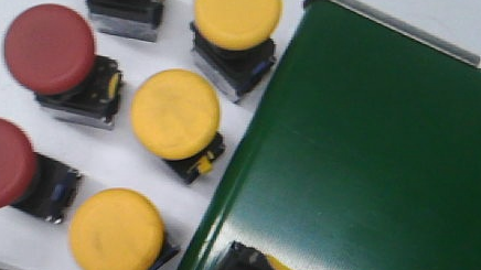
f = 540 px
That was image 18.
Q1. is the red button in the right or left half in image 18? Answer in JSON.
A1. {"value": "left"}

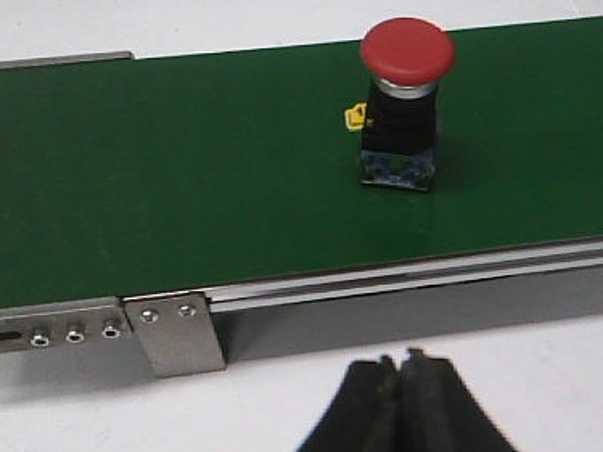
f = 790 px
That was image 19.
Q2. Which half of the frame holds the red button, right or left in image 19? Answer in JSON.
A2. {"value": "right"}

